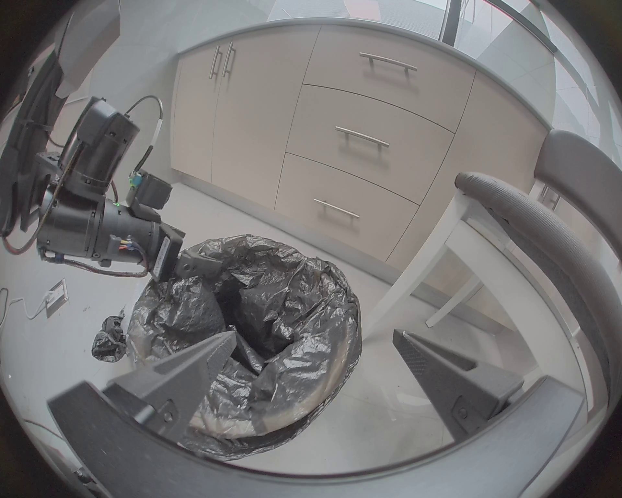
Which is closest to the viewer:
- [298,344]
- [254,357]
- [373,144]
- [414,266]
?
[298,344]

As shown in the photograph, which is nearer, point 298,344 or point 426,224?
point 298,344

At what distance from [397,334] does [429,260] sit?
0.176 metres

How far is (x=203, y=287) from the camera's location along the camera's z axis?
0.189m

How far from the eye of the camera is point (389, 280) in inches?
25.01

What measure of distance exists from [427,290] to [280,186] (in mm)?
690

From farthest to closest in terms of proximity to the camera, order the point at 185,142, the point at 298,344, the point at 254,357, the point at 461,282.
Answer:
the point at 185,142
the point at 461,282
the point at 254,357
the point at 298,344

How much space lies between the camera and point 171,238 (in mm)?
129

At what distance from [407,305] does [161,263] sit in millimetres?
711

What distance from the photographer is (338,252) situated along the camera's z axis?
67.0 cm

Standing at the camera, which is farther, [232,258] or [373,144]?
[373,144]

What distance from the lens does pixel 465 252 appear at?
160mm

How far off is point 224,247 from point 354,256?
522mm

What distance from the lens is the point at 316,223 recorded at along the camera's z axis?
1.923 feet

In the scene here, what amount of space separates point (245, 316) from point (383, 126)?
0.527 meters

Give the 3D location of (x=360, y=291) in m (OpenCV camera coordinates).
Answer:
(0.173, 0.152, 0.571)

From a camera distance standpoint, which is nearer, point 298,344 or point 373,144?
point 298,344

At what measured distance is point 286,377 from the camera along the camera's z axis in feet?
0.384

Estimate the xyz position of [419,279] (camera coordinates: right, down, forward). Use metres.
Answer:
(0.167, 0.048, 0.230)

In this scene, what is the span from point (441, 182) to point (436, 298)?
464 millimetres

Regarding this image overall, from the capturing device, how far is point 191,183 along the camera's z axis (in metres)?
0.836

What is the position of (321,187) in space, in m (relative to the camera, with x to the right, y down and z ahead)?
(0.033, -0.197, 0.516)

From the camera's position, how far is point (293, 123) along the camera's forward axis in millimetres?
443
